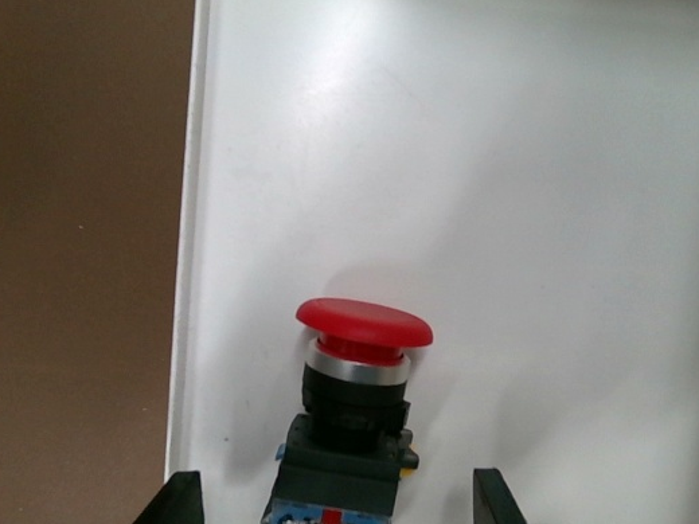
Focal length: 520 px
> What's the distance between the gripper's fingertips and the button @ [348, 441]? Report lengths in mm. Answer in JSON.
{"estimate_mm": 31}
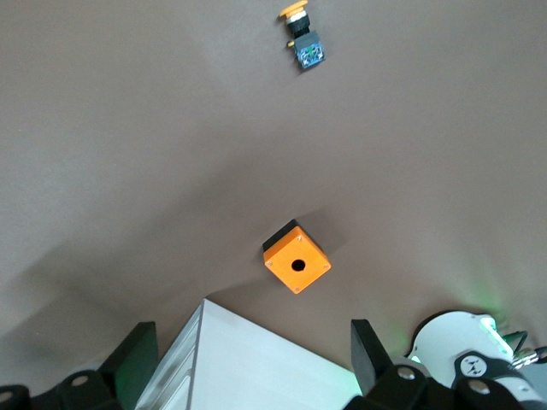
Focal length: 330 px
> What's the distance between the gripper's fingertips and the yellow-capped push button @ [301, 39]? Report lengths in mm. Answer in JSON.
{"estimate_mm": 380}
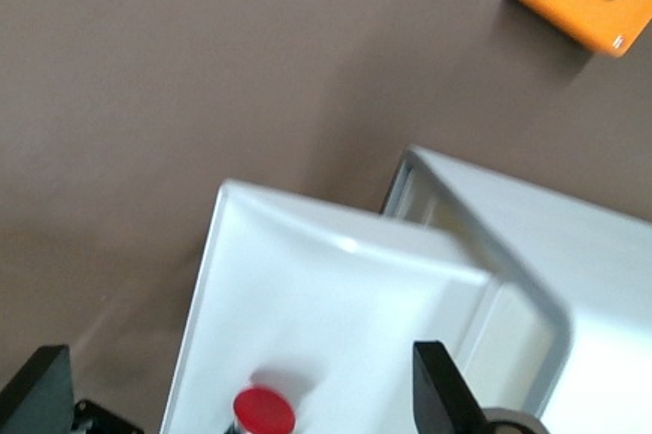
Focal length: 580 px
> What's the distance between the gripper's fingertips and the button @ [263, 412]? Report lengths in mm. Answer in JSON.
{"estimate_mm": 204}
